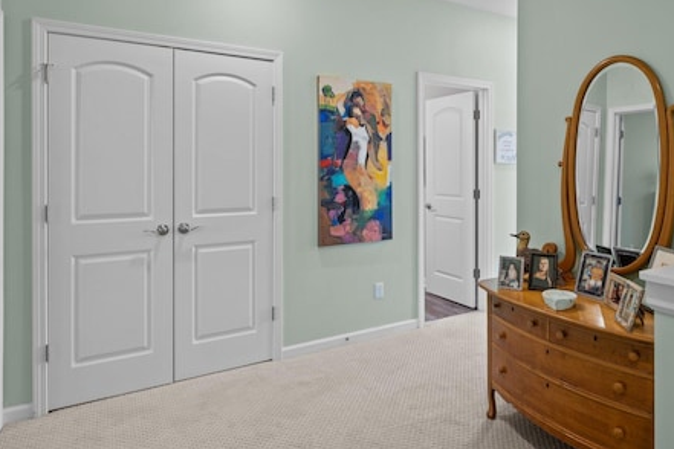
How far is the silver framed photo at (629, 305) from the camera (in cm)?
186.2
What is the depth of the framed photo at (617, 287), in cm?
211.3
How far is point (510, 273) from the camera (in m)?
2.45
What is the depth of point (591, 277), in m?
2.26
